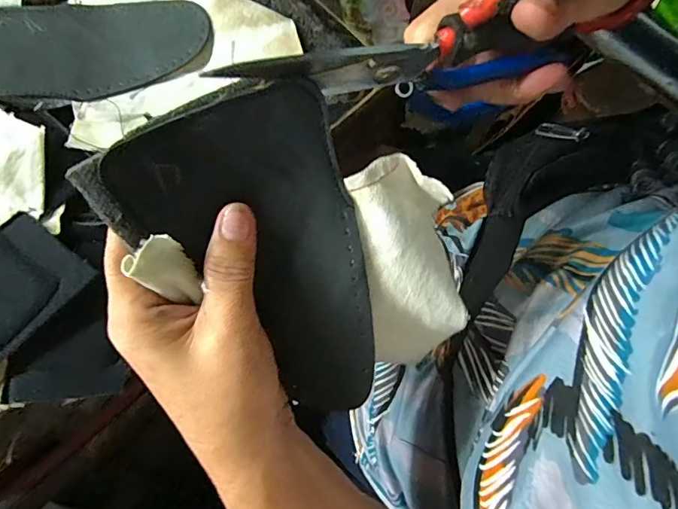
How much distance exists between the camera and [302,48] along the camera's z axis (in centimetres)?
31.3

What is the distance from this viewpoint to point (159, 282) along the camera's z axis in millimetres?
179

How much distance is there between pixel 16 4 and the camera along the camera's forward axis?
1.061ft

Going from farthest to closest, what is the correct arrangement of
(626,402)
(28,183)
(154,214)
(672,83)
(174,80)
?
(672,83)
(174,80)
(28,183)
(626,402)
(154,214)

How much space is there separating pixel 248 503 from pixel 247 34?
11.57 inches

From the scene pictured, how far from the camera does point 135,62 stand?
312mm

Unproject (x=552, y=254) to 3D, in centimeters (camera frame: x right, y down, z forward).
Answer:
(13.6, 0.0, 28.0)

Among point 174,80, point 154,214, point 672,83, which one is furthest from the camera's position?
point 672,83

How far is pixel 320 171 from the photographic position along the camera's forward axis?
0.639 feet

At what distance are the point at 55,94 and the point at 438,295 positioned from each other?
28.7cm

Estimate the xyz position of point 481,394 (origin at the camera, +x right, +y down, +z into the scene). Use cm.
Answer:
(8.7, 8.6, 26.8)

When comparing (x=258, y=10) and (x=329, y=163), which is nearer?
(x=329, y=163)

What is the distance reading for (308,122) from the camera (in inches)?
7.24

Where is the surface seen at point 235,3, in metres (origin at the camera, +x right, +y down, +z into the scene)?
(-0.074, -0.181, 0.318)

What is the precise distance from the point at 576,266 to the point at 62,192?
12.60 inches

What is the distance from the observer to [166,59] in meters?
0.313

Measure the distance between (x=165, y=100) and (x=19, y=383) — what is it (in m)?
0.202

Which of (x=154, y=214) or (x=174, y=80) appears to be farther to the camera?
(x=174, y=80)

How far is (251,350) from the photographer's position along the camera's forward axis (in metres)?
0.185

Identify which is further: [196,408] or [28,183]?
[28,183]

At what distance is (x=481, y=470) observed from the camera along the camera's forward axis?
22.1 centimetres

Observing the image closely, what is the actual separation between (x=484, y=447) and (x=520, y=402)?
0.030 m

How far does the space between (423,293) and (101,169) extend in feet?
0.478
